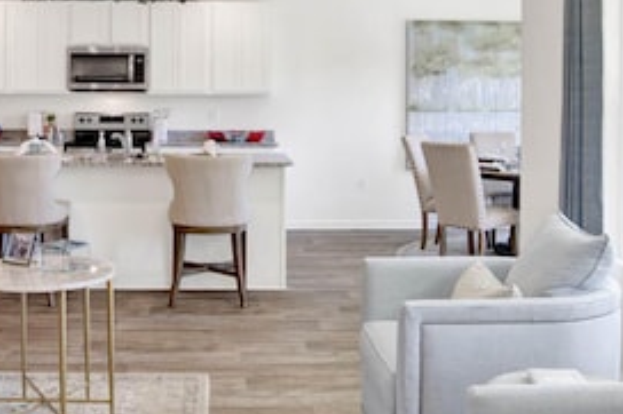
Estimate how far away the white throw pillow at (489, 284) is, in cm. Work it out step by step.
Endpoints: (451, 295), (522, 295)
Physical size ≈ 25.5 cm
Size in the image = 522 − 451 = 71 px
Focal length ≈ 790 px
Depth = focal length × physical size / size in the image = 790 × 25.5 / 71 = 283.7 cm
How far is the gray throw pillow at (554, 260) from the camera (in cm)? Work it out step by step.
Endpoints: (507, 276), (611, 275)
Physical size ≈ 34.2 cm
Size in the image = √((611 − 507)² + (276 − 275)²) = 104 px
Depth = focal length × physical size / size in the image = 790 × 34.2 / 104 = 259.8 cm
